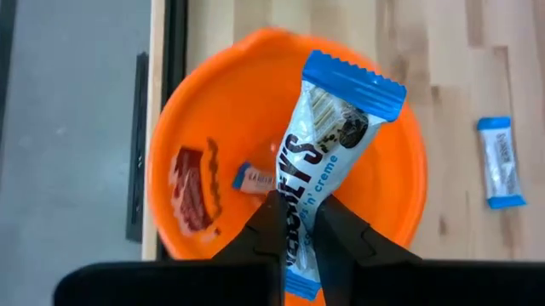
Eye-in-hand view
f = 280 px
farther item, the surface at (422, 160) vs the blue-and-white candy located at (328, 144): the surface at (422, 160)
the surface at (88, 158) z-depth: 114.2 centimeters
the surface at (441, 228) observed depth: 28.8 centimeters
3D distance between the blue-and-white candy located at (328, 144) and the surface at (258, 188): 19.2 centimeters
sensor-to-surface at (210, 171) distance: 24.0 centimeters
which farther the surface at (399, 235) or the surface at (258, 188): the surface at (258, 188)
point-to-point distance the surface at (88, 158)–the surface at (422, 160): 130.9 centimeters
